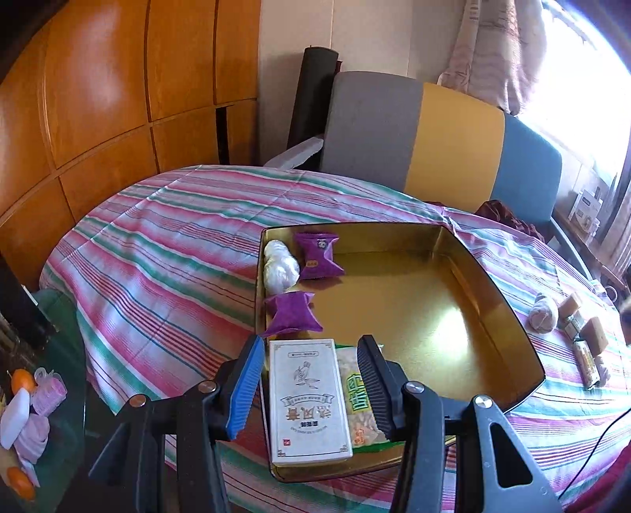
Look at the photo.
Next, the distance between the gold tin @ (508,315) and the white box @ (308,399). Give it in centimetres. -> About 24.6 centimetres.
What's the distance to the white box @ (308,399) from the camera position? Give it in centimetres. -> About 15.2 centimetres.
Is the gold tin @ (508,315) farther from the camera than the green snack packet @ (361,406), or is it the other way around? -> The gold tin.
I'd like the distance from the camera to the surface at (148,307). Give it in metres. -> About 0.262 metres.
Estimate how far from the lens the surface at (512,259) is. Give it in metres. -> About 0.379 metres.
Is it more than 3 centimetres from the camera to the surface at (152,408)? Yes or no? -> Yes.
